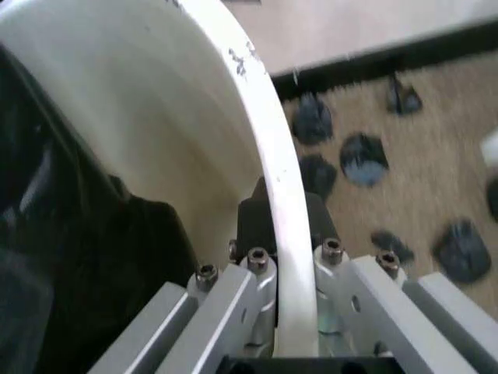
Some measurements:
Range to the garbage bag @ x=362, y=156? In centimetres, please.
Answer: 38.1
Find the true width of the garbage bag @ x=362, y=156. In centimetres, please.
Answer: 6.3
